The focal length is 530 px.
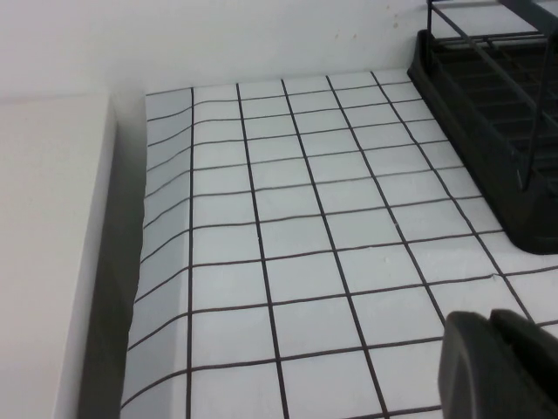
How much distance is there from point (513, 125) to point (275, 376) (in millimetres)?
324

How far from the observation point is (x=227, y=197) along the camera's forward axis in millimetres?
425

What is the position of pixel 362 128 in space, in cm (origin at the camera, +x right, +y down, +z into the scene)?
(7.7, -8.2, 50.4)

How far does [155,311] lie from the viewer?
33.7 centimetres

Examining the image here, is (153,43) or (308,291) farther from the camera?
(153,43)

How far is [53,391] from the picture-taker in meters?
0.290

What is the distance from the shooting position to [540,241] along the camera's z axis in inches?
13.85

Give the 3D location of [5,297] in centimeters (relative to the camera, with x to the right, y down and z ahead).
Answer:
(-17.8, 5.3, 34.5)

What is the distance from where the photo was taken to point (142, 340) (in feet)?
1.053

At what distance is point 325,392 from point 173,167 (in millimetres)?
252

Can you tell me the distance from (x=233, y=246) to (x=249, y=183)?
7.8 cm

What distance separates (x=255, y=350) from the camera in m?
0.310

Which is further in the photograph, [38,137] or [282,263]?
[38,137]

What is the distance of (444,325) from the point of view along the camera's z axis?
32.1cm

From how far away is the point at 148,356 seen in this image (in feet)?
1.017

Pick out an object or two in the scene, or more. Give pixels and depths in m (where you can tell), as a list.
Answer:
- raised white ledge (53, 243): 0.385 m
- rack (488, 105)

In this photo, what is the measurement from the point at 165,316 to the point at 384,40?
0.391 m

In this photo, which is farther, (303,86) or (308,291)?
(303,86)
